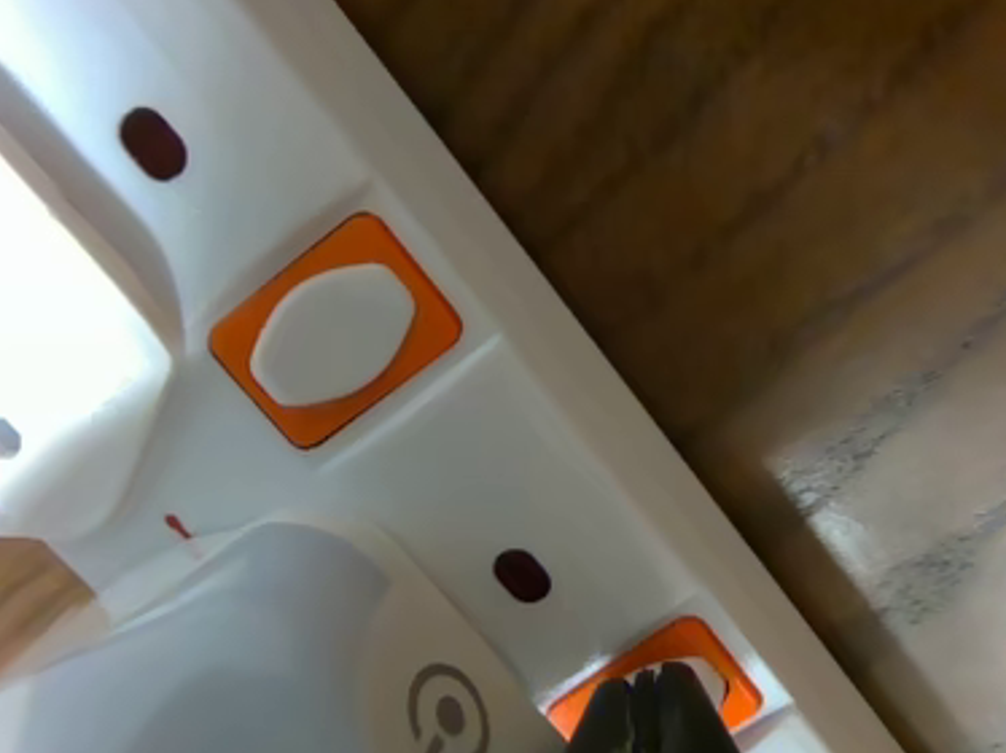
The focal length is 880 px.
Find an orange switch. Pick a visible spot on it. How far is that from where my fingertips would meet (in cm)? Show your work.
Where the fingertips would meet: pixel (600, 739), depth ≈ 9.5 cm
Orange switch: pixel (351, 321), depth ≈ 8.5 cm
Forward = object depth - fingertip depth = 8.5 - 9.5 = -1.0 cm
Right of the fingertips ≈ -2.4 cm
Down from the fingertips ≈ -4.4 cm
Distance = √(forward² + right² + down²) = √((-1.0)² + (-2.4)² + (-4.4)²) = 5.1 cm
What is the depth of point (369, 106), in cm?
8.6
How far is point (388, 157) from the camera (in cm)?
8.5
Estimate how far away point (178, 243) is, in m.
0.082
